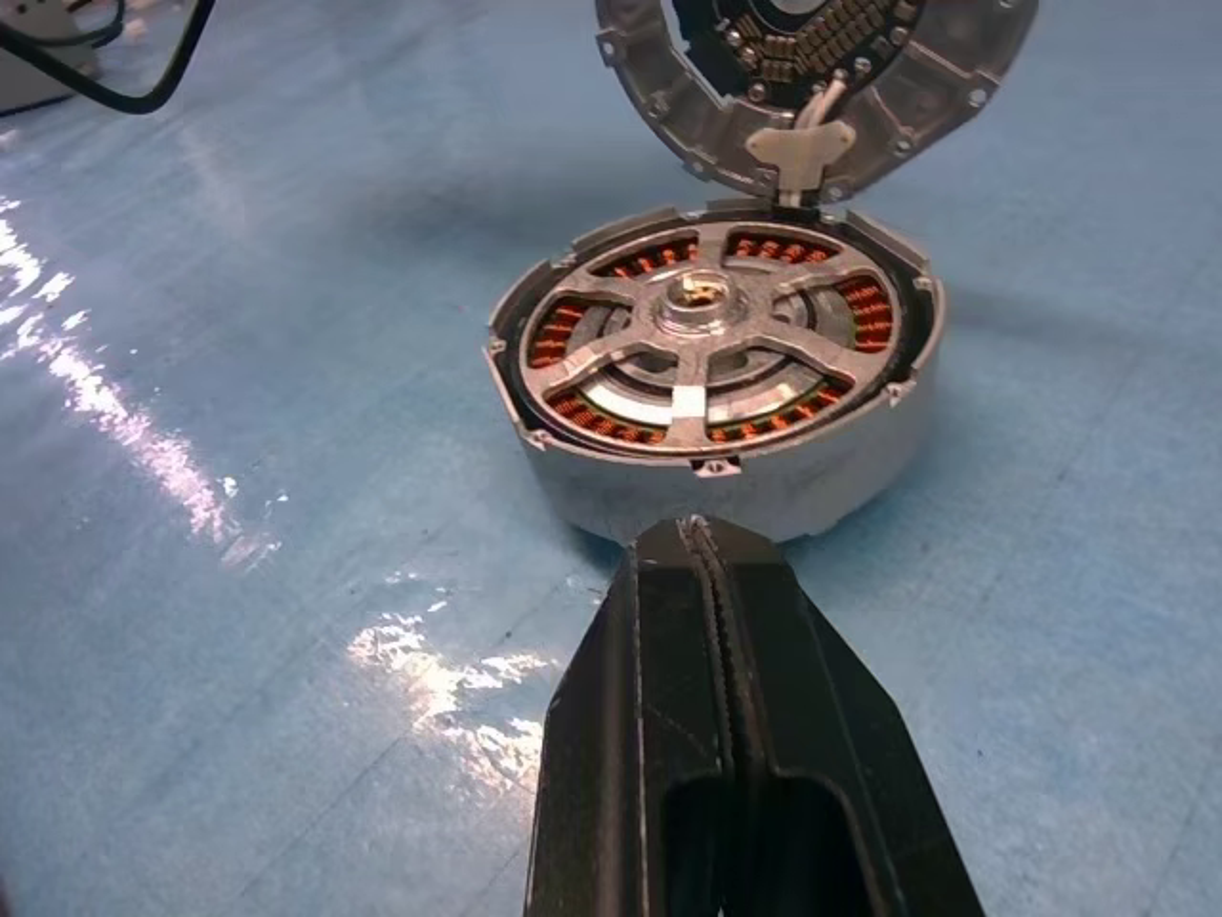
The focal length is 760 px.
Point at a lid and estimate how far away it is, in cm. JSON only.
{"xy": [787, 100], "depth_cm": 17.1}
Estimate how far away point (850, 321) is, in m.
0.157
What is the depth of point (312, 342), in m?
0.256
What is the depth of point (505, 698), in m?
0.146
